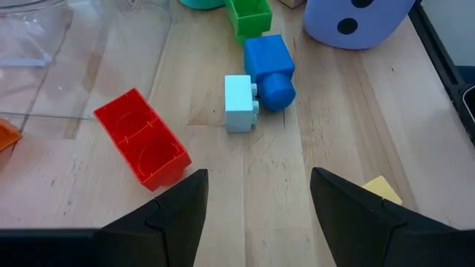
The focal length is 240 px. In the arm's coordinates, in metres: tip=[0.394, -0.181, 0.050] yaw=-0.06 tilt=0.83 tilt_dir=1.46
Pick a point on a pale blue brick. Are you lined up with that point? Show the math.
Pale blue brick: at (239, 103)
Spot straight below the gripper: (250, 206)
Gap right in the picture ~ -0.008 m
Gap up in the picture ~ 0.064 m
Picture right, in the arm's axes = (cos(yaw), sin(yaw)) = (cos(-0.06), sin(-0.06)) = (0.998, -0.060)
Picture up, in the arm's axes = (-sin(yaw), cos(yaw)) = (0.060, 0.998)
Move = gap right * picture right + gap up * picture up = -0.008 * (0.998, -0.060) + 0.064 * (0.060, 0.998) = (-0.004, 0.064) m
New position = tip + move = (0.394, -0.181) + (-0.004, 0.064) = (0.390, -0.117) m
Distance to move = sqrt((-0.004)**2 + 0.064**2) = 0.064 m
Lined up (within 0.02 m)? 0.064 >= 0.02, so no
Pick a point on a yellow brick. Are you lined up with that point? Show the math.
Yellow brick: at (383, 188)
Spot straight below the gripper: (250, 206)
Gap right in the picture ~ 0.077 m
Gap up in the picture ~ 0.004 m
Picture right, in the arm's axes = (cos(yaw), sin(yaw)) = (cos(-0.06), sin(-0.06)) = (0.998, -0.060)
Picture up, in the arm's axes = (-sin(yaw), cos(yaw)) = (0.060, 0.998)
Move = gap right * picture right + gap up * picture up = 0.077 * (0.998, -0.060) + 0.004 * (0.060, 0.998) = (0.077, -0.001) m
New position = tip + move = (0.394, -0.181) + (0.077, -0.001) = (0.471, -0.182) m
Distance to move = sqrt(0.077**2 + (-0.001)**2) = 0.077 m
Lined up (within 0.02 m)? 0.077 >= 0.02, so no
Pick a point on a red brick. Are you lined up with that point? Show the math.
Red brick: at (142, 139)
Spot straight below the gripper: (250, 206)
Gap right in the picture ~ -0.069 m
Gap up in the picture ~ 0.035 m
Picture right, in the arm's axes = (cos(yaw), sin(yaw)) = (cos(-0.06), sin(-0.06)) = (0.998, -0.060)
Picture up, in the arm's axes = (-sin(yaw), cos(yaw)) = (0.060, 0.998)
Move = gap right * picture right + gap up * picture up = -0.069 * (0.998, -0.060) + 0.035 * (0.060, 0.998) = (-0.067, 0.039) m
New position = tip + move = (0.394, -0.181) + (-0.067, 0.039) = (0.327, -0.142) m
Distance to move = sqrt((-0.067)**2 + 0.039**2) = 0.078 m
Lined up (within 0.02 m)? 0.078 >= 0.02, so no
